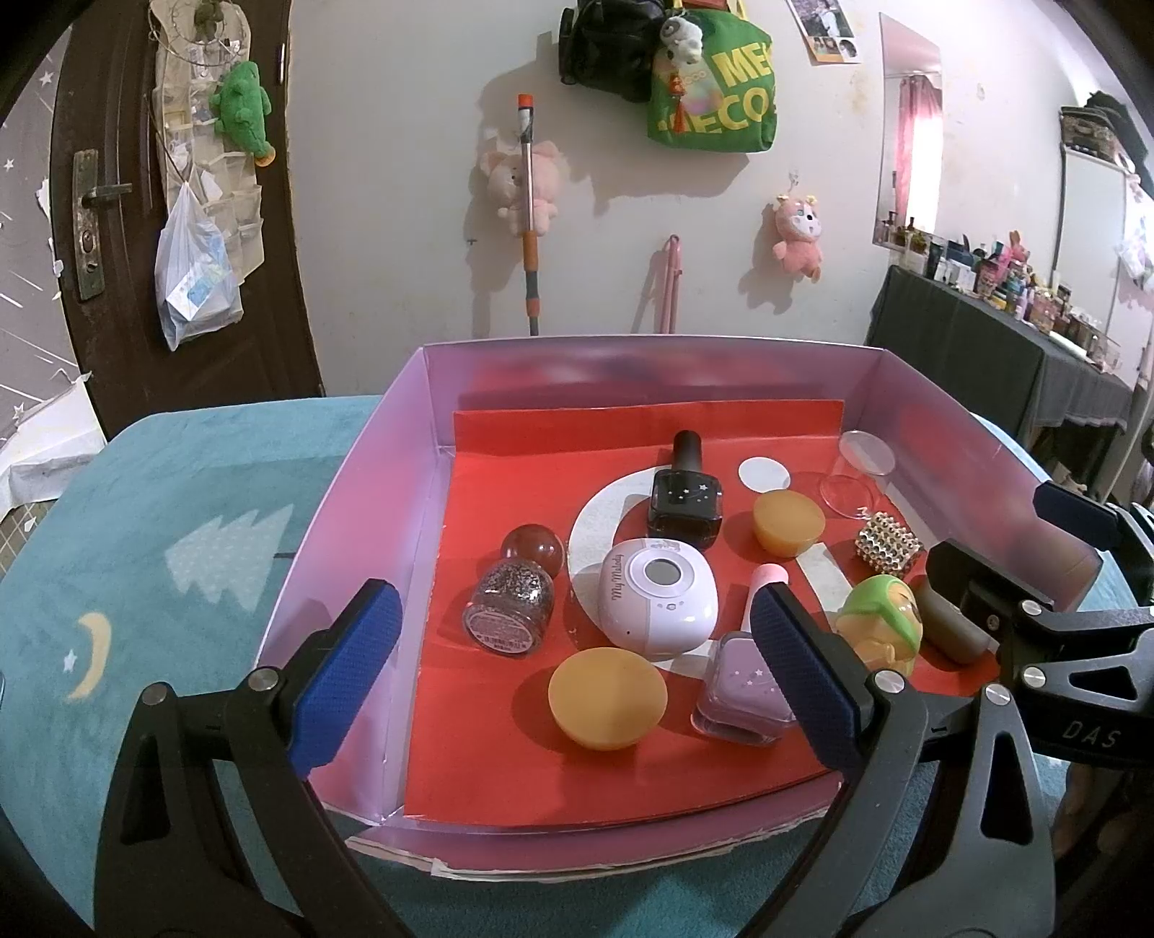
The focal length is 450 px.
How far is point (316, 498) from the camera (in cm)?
22.7
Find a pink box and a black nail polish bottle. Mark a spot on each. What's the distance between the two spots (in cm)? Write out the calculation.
Pink box: at (956, 483), depth: about 19.3 cm
Black nail polish bottle: at (686, 496), depth: about 19.9 cm
Difference in the image plane: about 17.7 cm
Depth difference = 19.9 - 19.3 = 0.6 cm
Total distance = sqrt(difference in the image plane^2 + depth difference^2) = sqrt(17.7^2 + 0.6^2) = 17.7 cm
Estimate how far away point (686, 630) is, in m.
0.14
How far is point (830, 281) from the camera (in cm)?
113.3
